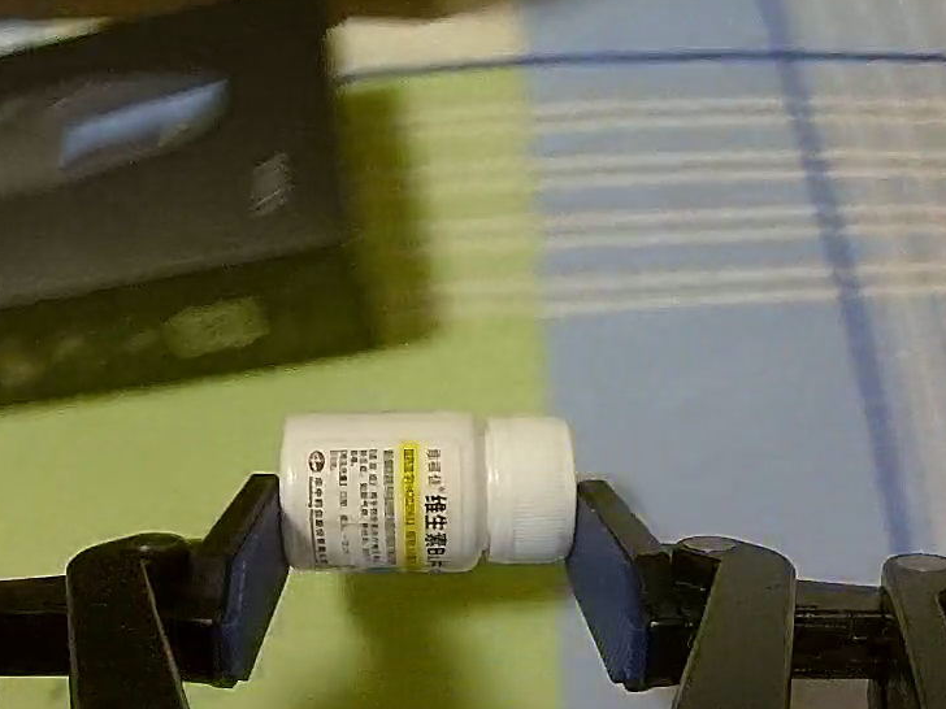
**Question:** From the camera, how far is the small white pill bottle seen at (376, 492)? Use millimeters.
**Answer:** 133 mm.

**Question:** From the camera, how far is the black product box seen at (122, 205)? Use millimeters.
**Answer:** 195 mm.

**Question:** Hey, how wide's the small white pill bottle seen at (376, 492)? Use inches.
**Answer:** 0.9 in.

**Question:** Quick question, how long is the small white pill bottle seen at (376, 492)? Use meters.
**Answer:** 0.041 m.

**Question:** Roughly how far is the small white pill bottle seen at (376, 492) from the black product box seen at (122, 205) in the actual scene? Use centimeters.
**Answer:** 9.5 cm.

